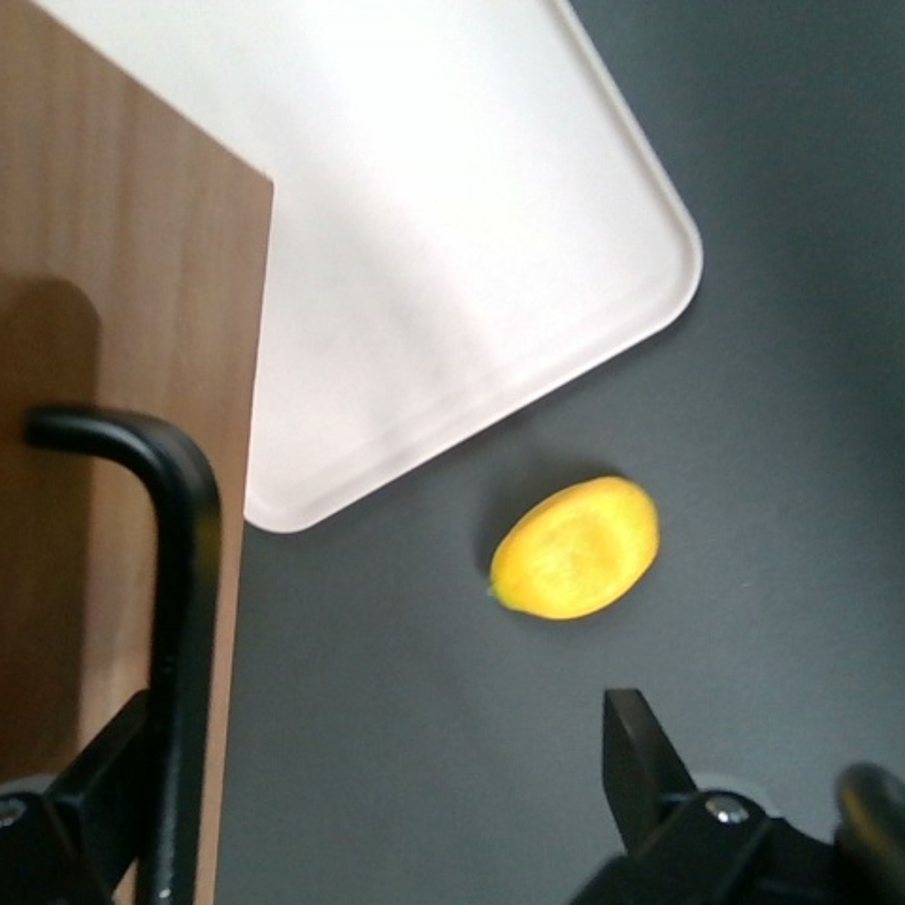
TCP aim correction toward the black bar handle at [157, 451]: 0.036m to the left, 0.057m up
